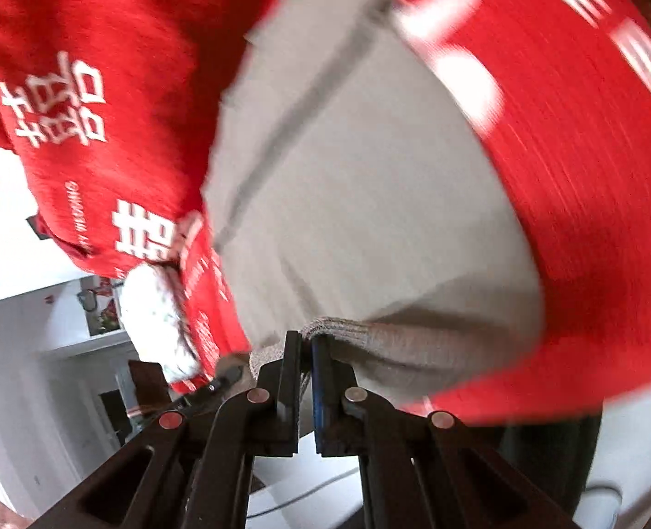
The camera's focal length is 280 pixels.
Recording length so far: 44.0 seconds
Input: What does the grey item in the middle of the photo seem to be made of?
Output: It seems to be made of soft knitted or woven fabric.
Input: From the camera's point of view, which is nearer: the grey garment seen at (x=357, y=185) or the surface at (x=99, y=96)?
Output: Between the grey garment seen at (x=357, y=185) and the surface at (x=99, y=96), the lens is nearest to the grey garment seen at (x=357, y=185).
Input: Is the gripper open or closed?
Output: The gripper is closed, with its jaws pinched together on the edge of a piece of cloth.
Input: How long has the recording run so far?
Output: 44.0 seconds
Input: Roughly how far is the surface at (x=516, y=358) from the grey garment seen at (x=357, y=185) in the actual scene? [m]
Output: The vector from the surface at (x=516, y=358) to the grey garment seen at (x=357, y=185) has a length of 0.119 m.
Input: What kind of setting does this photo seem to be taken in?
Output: It seems to be indoors, in a room with white walls.
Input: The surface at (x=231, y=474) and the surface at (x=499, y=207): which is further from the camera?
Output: Out of the surface at (x=231, y=474) and the surface at (x=499, y=207), the one further from the camera is the surface at (x=499, y=207).
